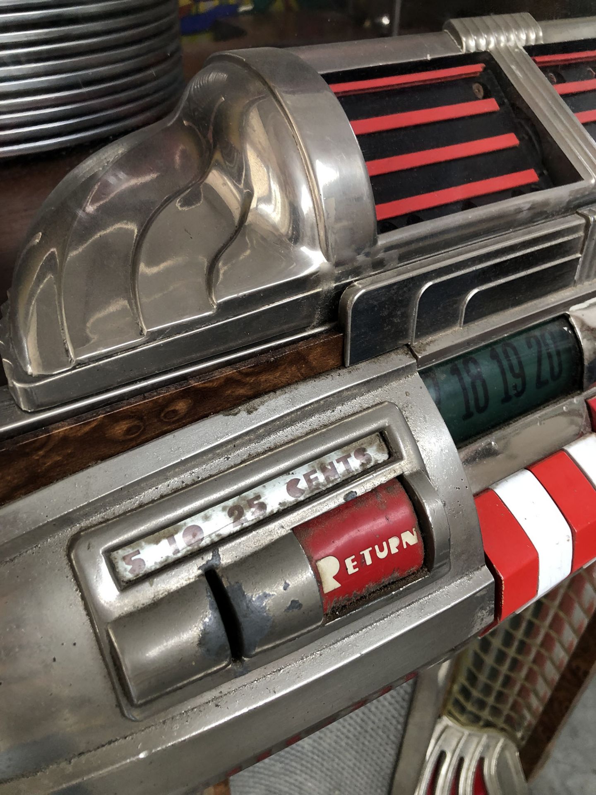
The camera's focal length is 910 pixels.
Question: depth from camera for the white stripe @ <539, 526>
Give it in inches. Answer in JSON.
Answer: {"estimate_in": 12.1}

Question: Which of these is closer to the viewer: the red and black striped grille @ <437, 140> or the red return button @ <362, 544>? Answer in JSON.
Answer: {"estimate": "red return button"}

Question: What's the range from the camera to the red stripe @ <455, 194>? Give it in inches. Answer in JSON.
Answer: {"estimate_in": 12.3}

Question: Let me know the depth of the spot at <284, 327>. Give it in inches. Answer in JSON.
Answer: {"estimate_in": 11.2}

